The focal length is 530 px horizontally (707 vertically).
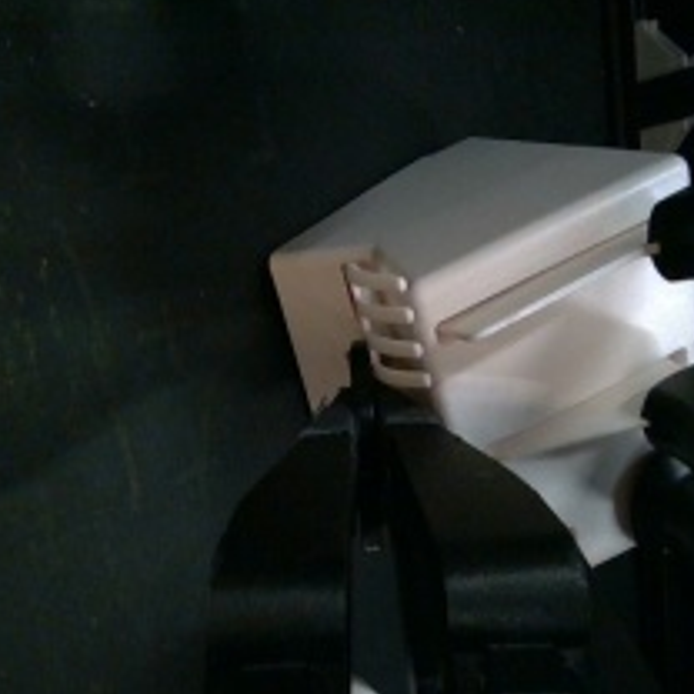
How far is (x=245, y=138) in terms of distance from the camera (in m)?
0.194

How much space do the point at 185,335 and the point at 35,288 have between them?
4.8 cm

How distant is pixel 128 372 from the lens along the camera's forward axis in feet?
0.562

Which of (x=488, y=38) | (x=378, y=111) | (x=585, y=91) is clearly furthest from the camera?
(x=585, y=91)

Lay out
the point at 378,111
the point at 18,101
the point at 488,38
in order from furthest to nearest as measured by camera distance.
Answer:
the point at 488,38 > the point at 378,111 > the point at 18,101

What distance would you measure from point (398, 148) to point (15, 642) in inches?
7.90

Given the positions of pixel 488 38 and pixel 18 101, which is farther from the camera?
pixel 488 38

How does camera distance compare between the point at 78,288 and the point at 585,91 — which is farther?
the point at 585,91

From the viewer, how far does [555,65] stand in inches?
12.12

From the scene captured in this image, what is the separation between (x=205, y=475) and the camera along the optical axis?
0.188 meters

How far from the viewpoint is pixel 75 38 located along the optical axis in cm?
16.0

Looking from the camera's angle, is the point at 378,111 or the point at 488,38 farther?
the point at 488,38

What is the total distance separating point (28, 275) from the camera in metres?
0.154

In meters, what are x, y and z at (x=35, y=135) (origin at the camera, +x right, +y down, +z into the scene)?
(-0.094, -0.048, 0.154)

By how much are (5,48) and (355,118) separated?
12.7 centimetres

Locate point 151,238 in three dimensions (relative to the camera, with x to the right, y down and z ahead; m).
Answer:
(-0.066, -0.027, 0.175)

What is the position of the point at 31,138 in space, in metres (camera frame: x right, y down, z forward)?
(-0.095, -0.047, 0.154)

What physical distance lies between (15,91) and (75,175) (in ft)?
0.076

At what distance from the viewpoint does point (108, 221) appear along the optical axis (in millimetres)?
167

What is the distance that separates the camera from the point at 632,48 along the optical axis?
32.4 centimetres

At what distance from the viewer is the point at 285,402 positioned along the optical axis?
20.6cm

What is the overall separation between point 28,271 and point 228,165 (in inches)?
2.84
